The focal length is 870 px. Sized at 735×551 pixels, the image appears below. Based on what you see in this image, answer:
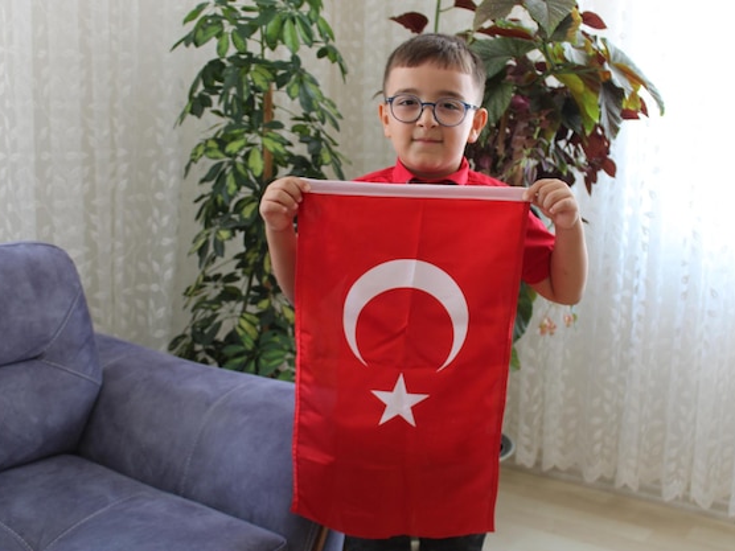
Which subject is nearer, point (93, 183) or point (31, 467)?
point (31, 467)

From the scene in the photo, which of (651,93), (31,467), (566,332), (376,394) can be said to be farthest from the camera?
(566,332)

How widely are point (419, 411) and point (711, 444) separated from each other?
1530 mm

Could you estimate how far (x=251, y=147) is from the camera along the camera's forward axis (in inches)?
97.2

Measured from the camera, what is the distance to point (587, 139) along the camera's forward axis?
2.25m

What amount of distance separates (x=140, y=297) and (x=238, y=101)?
0.72m

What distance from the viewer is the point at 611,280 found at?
8.71 feet

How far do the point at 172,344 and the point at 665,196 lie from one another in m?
1.54

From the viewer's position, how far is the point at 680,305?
8.40 ft

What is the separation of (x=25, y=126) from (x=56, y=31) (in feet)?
0.92

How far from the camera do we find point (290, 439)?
167 centimetres

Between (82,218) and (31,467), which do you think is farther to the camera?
(82,218)

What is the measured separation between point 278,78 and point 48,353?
1.00m

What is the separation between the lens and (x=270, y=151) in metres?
2.36

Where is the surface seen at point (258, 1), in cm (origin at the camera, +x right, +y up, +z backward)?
(-30, 75, -238)

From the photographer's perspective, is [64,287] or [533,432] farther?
[533,432]

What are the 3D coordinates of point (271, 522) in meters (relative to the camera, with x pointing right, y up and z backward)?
(-0.18, -0.45, -1.59)

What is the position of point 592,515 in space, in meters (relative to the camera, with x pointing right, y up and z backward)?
(0.69, -0.73, -2.62)

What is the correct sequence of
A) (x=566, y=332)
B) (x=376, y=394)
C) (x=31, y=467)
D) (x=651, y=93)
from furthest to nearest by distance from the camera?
(x=566, y=332), (x=651, y=93), (x=31, y=467), (x=376, y=394)

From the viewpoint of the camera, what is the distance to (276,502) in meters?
1.59

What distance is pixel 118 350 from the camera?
2.07 m

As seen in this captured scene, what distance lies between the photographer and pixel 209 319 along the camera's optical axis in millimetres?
2577

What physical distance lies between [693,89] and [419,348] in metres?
1.51
